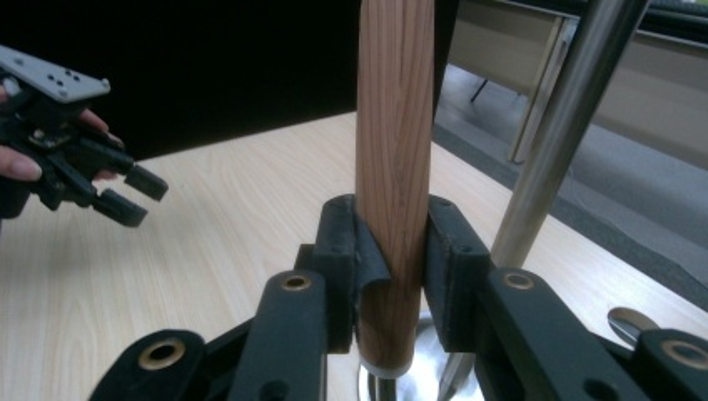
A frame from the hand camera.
In the comparison between the steel pole @ 568,126 and point 378,348, the closer to the camera is point 378,348.
The straight-line distance between point 418,109 and point 224,208 is 41 cm.
The handle @ 394,151 is at a depth of 8 cm.
The vector from the handle @ 394,151 to the steel pole @ 568,126 has a length of 10 cm.
The segment joining point 369,25 and point 378,348 has a length of 8 cm.
Measured from the camera, point 418,109 is 8 cm away.
